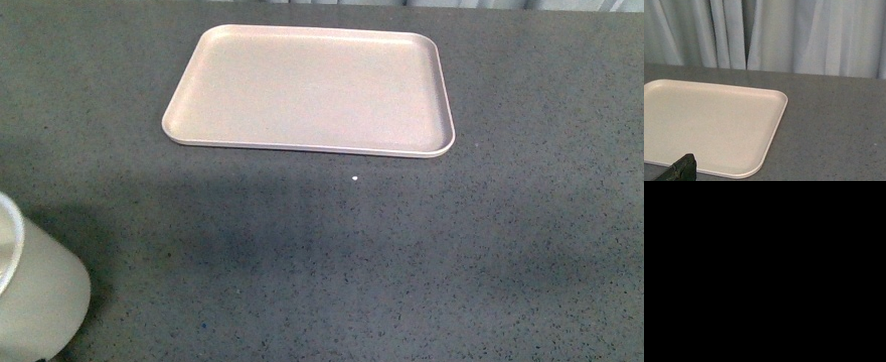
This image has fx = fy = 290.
How far does the camera sit from the plate at 691,125?
Answer:
0.536 meters
How far does the camera sit from the spot at 698,95?
Answer:
0.622 meters
How far does the camera sit from the spot at 670,37?
Answer:
0.724 meters
How far does the camera sit from the spot at 781,155?
Answer:
0.449 meters
How far does the camera sit from the spot at 849,143?
Answer:
0.460 meters
How far does the camera sit from the spot at 695,106?
Answer:
0.588 meters
I'm wondering how far the spot at 781,155 is from the plate at 691,125.
Answer:
0.182 meters
camera to the spot at 734,67 distance pls
Answer:
0.725 meters
